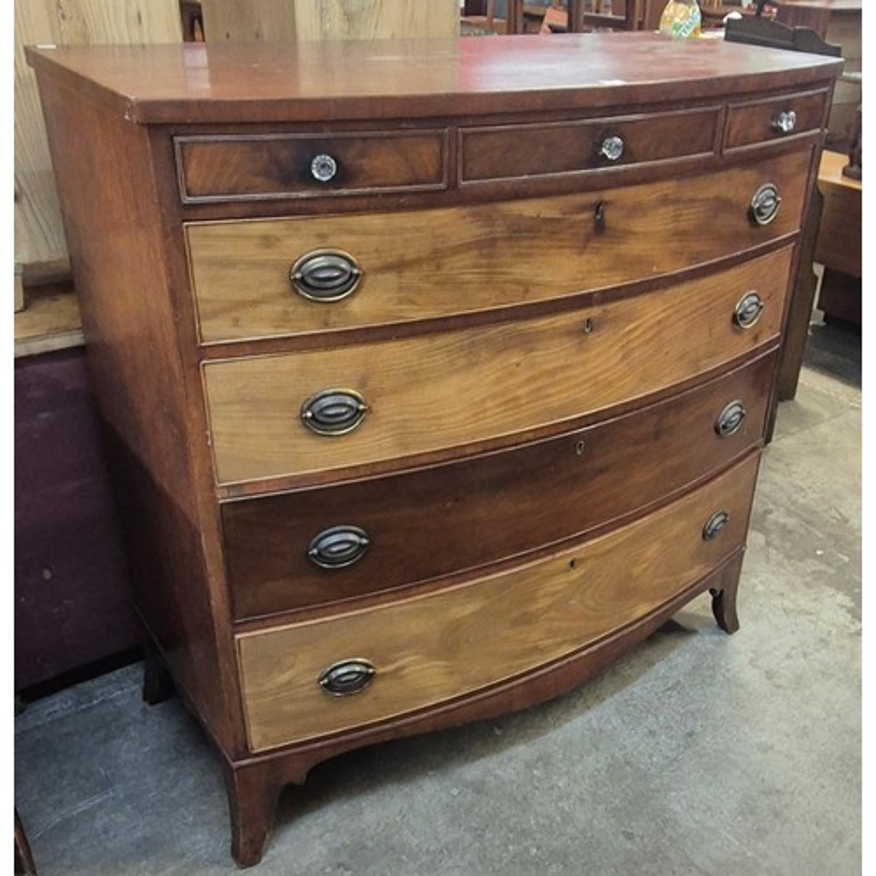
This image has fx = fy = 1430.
the wooden chest top at (421, 76) measured length:
1.15 m
the furniture leg at (251, 808) measured length:
0.16 m
the drawer front at (470, 254) measured length:
0.87 m
